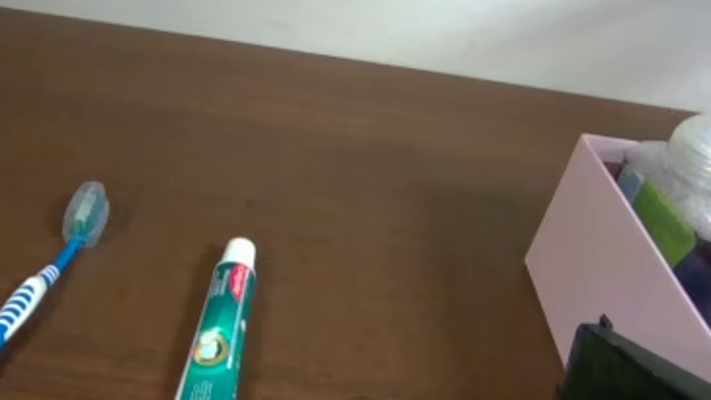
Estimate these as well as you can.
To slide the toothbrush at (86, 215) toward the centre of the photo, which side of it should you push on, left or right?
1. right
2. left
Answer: 2.
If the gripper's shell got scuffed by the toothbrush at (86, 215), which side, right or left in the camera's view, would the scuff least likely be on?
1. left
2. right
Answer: 2.
